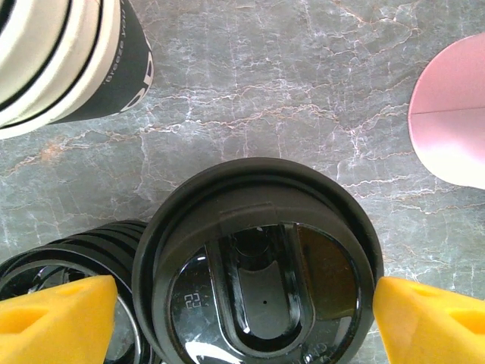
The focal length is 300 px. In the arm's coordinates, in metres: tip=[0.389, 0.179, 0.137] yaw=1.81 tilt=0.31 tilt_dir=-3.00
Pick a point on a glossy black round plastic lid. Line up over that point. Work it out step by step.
Glossy black round plastic lid: pixel (257, 265)
Where the gripper would land: (246, 291)
Gap right in the image ≈ 0.004 m
Gap up in the image ≈ 0.010 m
Image right, in the arm's axes = (cos(yaw), sin(yaw)) = (cos(1.81), sin(1.81)) = (-0.237, 0.972)
Image up, in the arm's axes = (-sin(yaw), cos(yaw)) = (-0.972, -0.237)
Move = gap right * image right + gap up * image up = 0.004 * (-0.237, 0.972) + 0.010 * (-0.972, -0.237) = (-0.011, 0.002) m
Goal = tip + move = (0.389, 0.179) + (-0.011, 0.002) = (0.378, 0.181) m
Length of the move = sqrt((-0.011)^2 + 0.002^2) = 0.011 m
Lined up before the move (within 0.02 m)? 0.011 < 0.02, so yes
